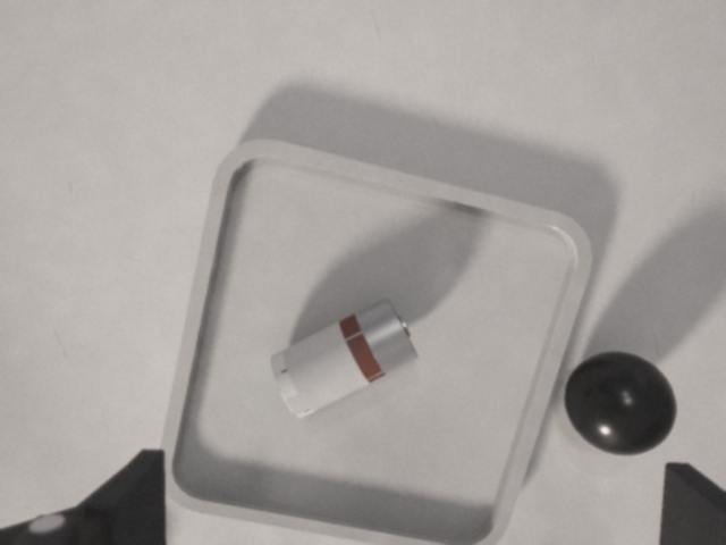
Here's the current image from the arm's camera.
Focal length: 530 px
Say the depth of the spot at pixel 533,511.
1) 220.1 cm
2) 23.7 cm
3) 104.6 cm
4) 49.8 cm
=> 2) 23.7 cm
How far into the scene is the ball seen at 621,403, counting from the camera?
1) 19.0 cm
2) 30.2 cm
=> 1) 19.0 cm
Is the tray seen at 406,426 at less than 11 cm from the camera?
1) No
2) Yes
=> 1) No
